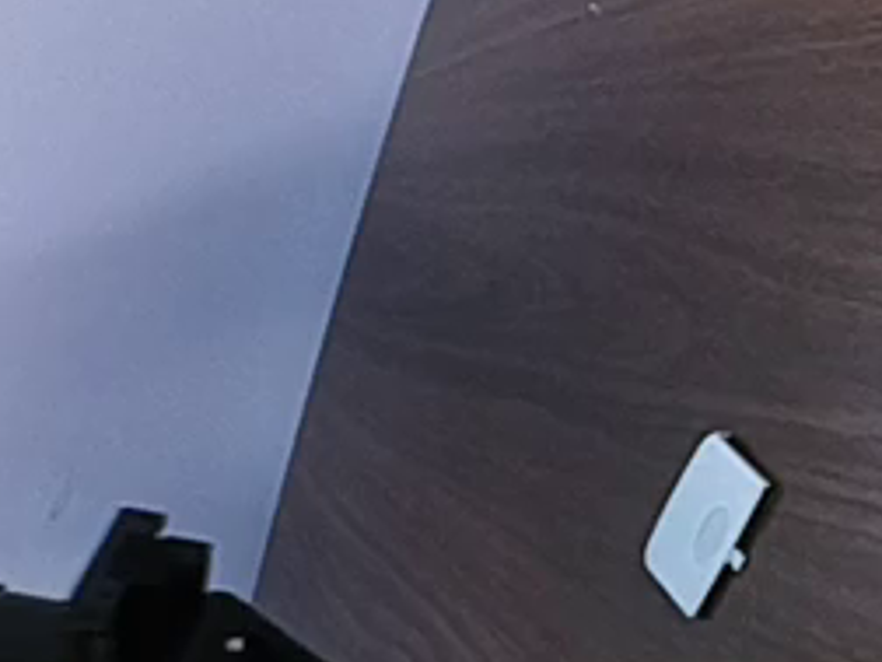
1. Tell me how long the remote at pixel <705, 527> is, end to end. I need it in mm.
49
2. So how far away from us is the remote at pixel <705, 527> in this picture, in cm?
35.5
